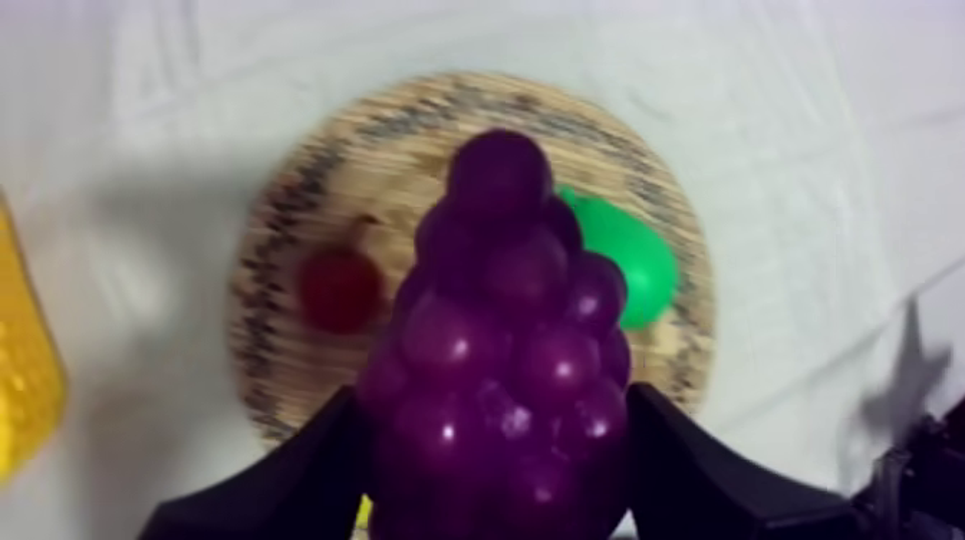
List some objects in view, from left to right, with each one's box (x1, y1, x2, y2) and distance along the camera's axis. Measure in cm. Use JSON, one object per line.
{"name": "yellow toy corn", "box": [0, 195, 66, 483], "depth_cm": 24.3}
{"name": "round woven placemat", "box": [228, 73, 714, 445], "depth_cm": 33.1}
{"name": "red cherry", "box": [299, 248, 383, 335], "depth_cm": 29.4}
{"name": "green plastic fruit", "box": [559, 187, 679, 329], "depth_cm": 30.4}

